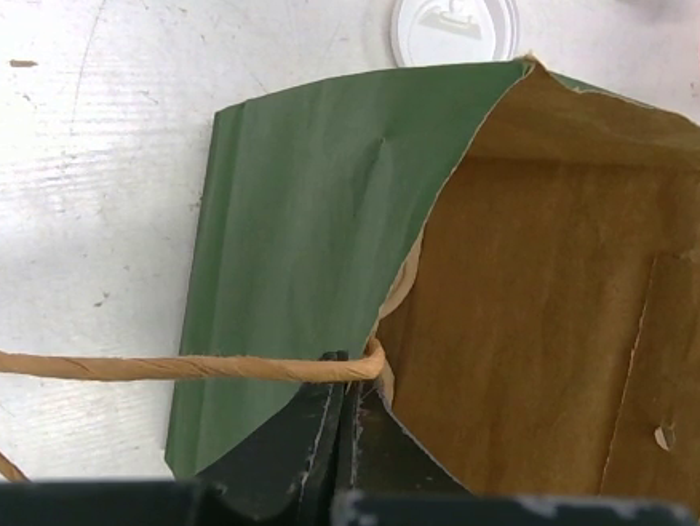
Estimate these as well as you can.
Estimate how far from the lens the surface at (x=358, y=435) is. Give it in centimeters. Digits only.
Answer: 9.4
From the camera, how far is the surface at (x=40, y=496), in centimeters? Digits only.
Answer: 3.3
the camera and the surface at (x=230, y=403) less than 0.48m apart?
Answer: yes
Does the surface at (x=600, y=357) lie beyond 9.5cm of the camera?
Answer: yes
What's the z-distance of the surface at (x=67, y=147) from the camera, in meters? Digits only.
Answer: 0.347
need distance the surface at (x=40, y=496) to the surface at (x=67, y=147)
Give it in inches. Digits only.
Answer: 13.8
